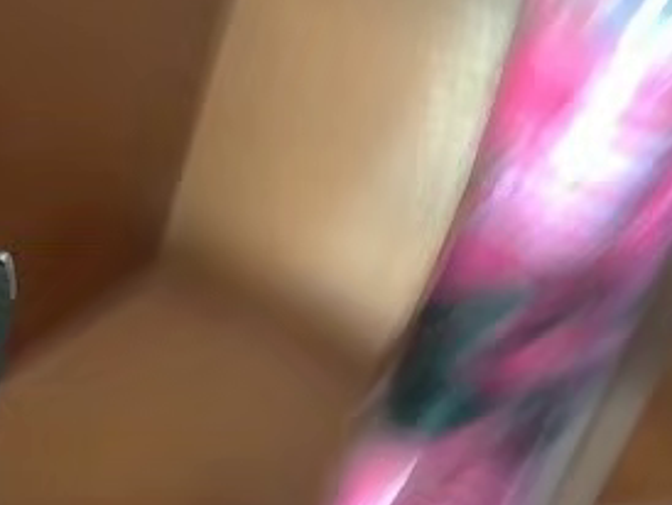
Operator: What depth would a depth sensor at the camera report for the book located at (580, 172), in centimetres? No need to be exact. Just the number.
Robot: 11
Operator: Estimate how far the book located at (580, 172) lies from the point at (587, 251) in the physical scene. Report lengths in centimetres. No need to be exact. Just the number.
Robot: 1
Operator: Need depth of the point at (616, 165) from the camera. Report lengths in centimetres. No need to be exact. Just the number.
Robot: 11
Operator: How long would a straight line from the point at (454, 447) to the point at (616, 165) be, in centimetres? No need to be exact. Just the number.
Robot: 4
Operator: Guess how far the point at (420, 476) is from the lens. Report lengths in centimetres. No need to be exact. Just the number.
Robot: 12
